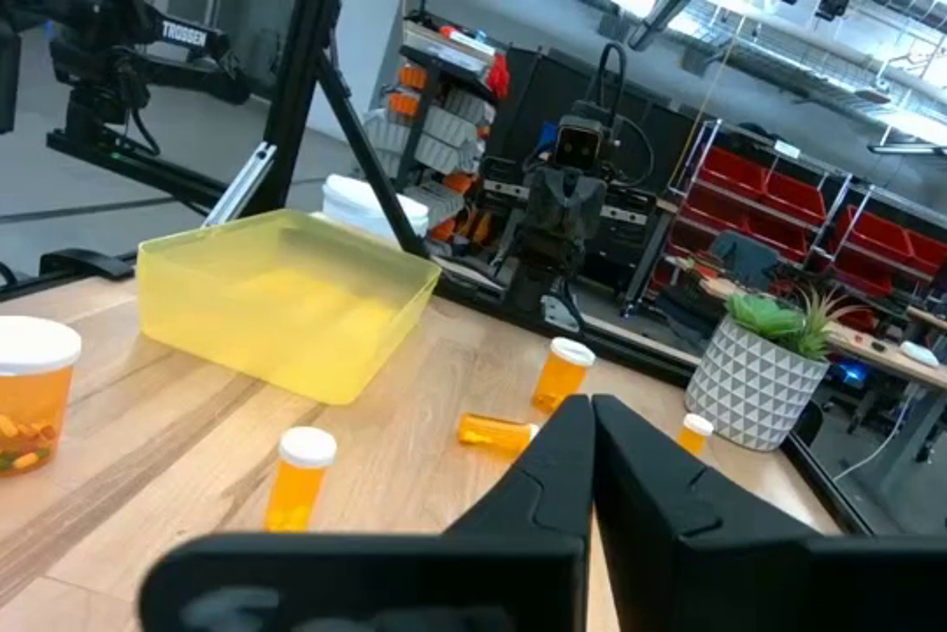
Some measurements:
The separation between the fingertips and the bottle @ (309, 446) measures 21.2 centimetres.
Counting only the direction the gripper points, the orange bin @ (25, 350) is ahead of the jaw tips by 14.1 centimetres.
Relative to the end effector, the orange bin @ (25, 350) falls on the left.
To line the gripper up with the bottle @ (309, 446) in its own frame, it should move 12.0 centimetres left and 10.1 centimetres down.
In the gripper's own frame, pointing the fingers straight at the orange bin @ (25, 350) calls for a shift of 24.4 centimetres left and 4.9 centimetres down.
